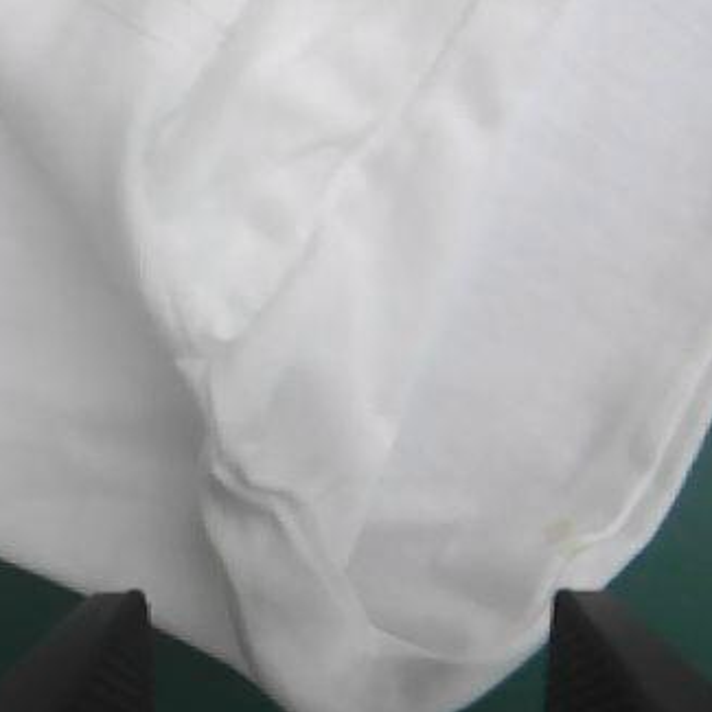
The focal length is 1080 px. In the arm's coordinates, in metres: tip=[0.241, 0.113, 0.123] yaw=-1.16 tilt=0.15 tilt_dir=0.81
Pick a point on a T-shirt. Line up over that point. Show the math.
T-shirt: pixel (397, 658)
Where the gripper would land: (353, 533)
Offset right in the image ≈ 0.008 m
Offset up in the image ≈ -0.018 m
Image right, in the arm's axes = (cos(yaw), sin(yaw)) = (cos(-1.16), sin(-1.16)) = (0.399, -0.917)
Image up, in the arm's axes = (-sin(yaw), cos(yaw)) = (0.917, 0.399)
Move = offset right * image right + offset up * image up = 0.008 * (0.399, -0.917) + (-0.018) * (0.917, 0.399) = (-0.013, -0.015) m
New position = tip + move = (0.241, 0.113) + (-0.013, -0.015) = (0.228, 0.098) m
Distance to move = sqrt((-0.013)^2 + (-0.015)^2) = 0.01985 m
Lined up to begin with (within 0.02 m)? 0.01985 < 0.02, so yes
